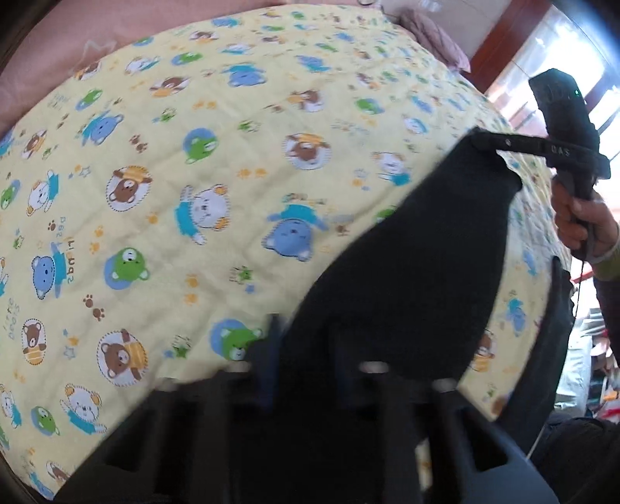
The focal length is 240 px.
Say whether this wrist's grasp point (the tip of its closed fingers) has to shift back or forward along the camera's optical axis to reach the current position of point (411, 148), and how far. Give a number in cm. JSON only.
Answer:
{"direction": "forward", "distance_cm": 4.1}

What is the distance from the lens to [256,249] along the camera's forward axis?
122mm

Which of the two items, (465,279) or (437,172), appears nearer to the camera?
(465,279)

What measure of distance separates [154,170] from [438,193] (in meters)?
0.193

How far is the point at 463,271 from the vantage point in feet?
0.428

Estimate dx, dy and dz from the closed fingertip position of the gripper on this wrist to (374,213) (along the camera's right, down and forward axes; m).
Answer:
(0.043, -0.064, 0.010)

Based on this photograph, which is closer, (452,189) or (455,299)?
(455,299)

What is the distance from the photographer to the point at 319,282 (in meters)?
0.122

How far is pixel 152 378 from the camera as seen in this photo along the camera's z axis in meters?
0.093

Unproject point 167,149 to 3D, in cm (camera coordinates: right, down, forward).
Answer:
(-8.6, -6.8, 11.9)

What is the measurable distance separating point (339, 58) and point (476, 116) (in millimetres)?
255

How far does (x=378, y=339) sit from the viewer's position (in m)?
0.112

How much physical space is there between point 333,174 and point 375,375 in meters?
0.114

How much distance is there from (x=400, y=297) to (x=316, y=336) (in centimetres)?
5.0

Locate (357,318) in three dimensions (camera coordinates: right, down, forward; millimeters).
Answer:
(26, 29, 115)

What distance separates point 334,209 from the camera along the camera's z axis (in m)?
0.135

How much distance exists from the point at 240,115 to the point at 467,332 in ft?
0.662

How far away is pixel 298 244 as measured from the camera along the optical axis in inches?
4.99

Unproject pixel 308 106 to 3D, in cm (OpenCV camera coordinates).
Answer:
(0.3, -11.3, 15.1)

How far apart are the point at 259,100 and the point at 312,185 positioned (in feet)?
0.259

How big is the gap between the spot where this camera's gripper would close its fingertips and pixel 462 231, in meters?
0.123

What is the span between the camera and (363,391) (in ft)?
0.223

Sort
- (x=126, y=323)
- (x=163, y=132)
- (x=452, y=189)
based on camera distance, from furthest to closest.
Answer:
(x=452, y=189) > (x=163, y=132) > (x=126, y=323)

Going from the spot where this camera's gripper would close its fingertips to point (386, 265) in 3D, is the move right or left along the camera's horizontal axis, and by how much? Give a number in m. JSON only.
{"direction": "right", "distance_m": 0.045}

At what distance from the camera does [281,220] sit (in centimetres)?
12.8

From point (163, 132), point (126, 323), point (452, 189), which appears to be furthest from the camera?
point (452, 189)

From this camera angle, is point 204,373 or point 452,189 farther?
point 452,189
